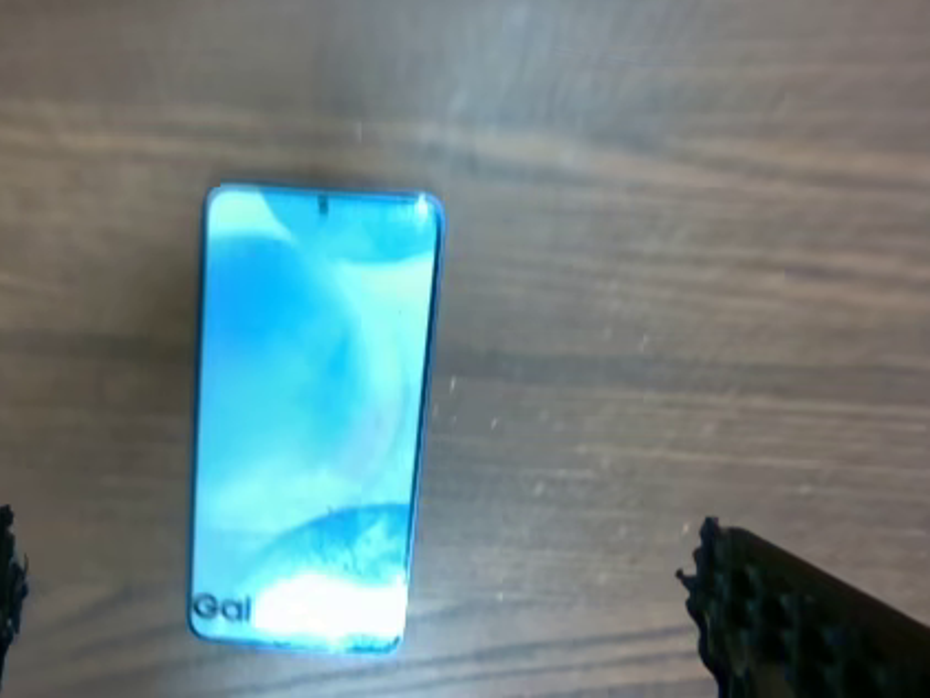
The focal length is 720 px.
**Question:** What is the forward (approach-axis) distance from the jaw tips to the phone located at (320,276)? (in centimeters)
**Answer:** 13.3cm more.

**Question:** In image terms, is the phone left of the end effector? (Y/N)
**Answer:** Y

